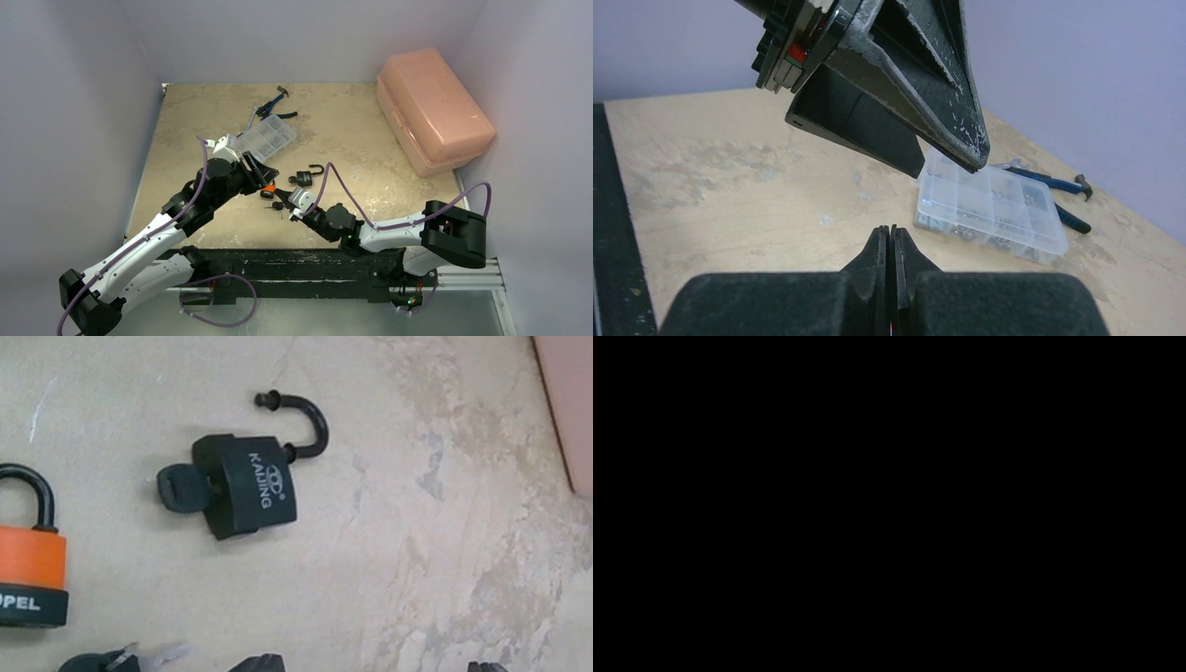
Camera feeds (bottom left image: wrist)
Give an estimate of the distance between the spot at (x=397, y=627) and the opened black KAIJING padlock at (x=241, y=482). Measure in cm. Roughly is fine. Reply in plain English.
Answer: Around 17 cm.
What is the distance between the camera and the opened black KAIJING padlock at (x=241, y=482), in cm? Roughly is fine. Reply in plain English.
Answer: I'd estimate 35 cm.
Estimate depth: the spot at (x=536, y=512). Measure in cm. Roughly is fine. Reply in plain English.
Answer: Estimated at 57 cm.
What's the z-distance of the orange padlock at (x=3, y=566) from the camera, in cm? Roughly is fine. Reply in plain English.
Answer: The camera is 28 cm from the orange padlock at (x=3, y=566).
